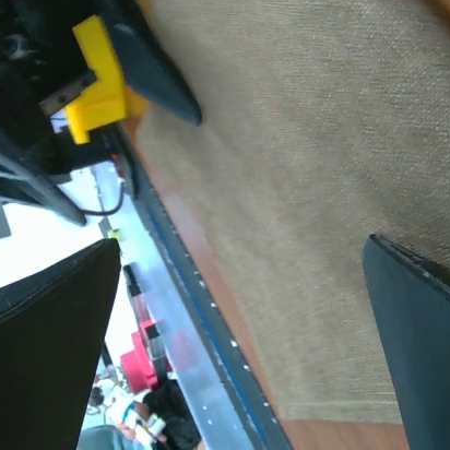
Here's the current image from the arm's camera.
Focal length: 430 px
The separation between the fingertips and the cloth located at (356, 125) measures 0.06 m.
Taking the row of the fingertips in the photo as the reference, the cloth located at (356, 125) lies above it.
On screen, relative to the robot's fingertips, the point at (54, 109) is higher.
